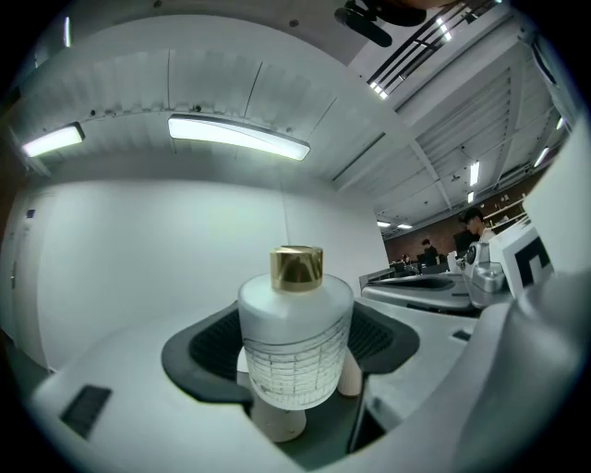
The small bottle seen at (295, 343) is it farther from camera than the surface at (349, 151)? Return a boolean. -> false
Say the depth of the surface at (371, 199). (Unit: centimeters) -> 310.6 cm
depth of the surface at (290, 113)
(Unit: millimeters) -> 1123 mm
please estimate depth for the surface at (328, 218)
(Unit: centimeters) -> 195.5 cm
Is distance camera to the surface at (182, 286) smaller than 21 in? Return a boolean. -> false
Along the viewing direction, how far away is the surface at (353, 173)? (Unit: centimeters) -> 196.6 cm
